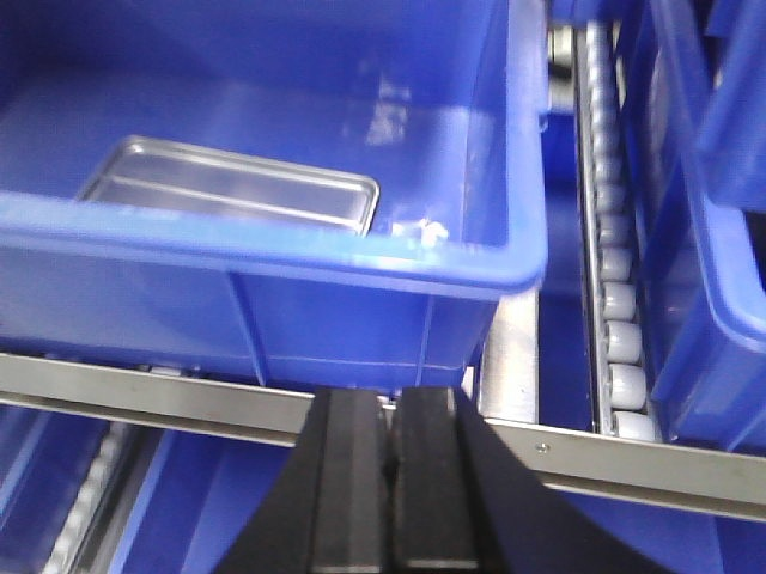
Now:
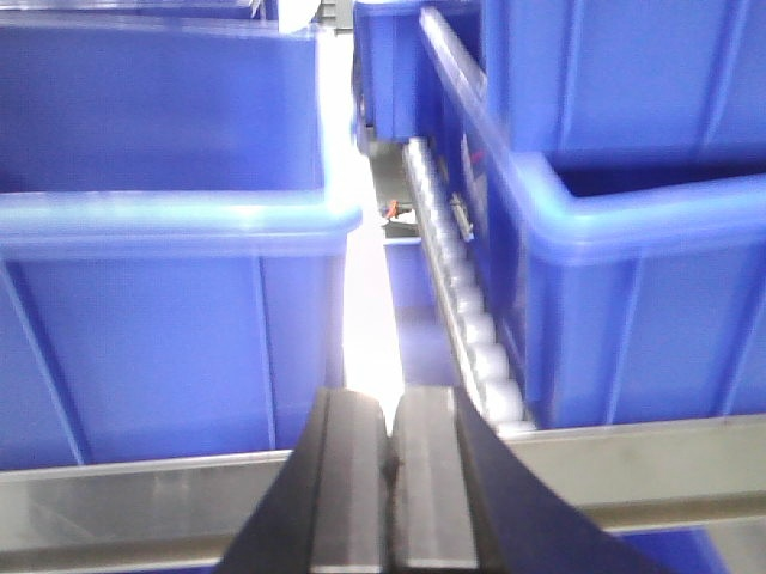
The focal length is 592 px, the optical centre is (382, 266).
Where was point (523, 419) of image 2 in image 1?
[643, 410]
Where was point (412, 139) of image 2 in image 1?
[590, 24]
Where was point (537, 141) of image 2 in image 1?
[741, 196]
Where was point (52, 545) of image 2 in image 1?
[232, 422]
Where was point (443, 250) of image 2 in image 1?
[600, 192]
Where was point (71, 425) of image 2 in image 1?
[257, 359]
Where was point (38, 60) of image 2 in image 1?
out of view
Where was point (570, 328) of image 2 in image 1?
[718, 377]
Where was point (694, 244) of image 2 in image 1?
out of view
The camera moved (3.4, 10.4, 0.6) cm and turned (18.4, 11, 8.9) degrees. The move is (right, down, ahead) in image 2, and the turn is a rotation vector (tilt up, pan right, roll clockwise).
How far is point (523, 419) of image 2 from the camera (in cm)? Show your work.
Same point in image 1: (643, 410)
Lens distortion: small
With the camera's turn undone = (643, 410) rotated by (-18.4, -11, -8.9) degrees = (575, 578)
Parallax in y = 578 - 419 = 159 px
Pixels from centre = 578 - 266 = 312 px
Depth = (focal length * move down - pixels from centre * move ahead) / parallax = (592 * 10.4 - 312 * 0.6) / 159 = (6156.8 - 187.2) / 159 = 5969.6 / 159 = 37.5 cm
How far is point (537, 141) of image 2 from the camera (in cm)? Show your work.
Same point in image 1: (741, 196)
Lens distortion: small
With the camera's turn undone = (741, 196) rotated by (-18.4, -11, -8.9) degrees = (601, 343)
Parallax in y = 343 - 141 = 202 px
Pixels from centre = 343 - 266 = 77 px
Depth = (focal length * move down - pixels from centre * move ahead) / parallax = (592 * 10.4 - 77 * 0.6) / 202 = (6156.8 - 46.2) / 202 = 6110.6 / 202 = 30.3 cm
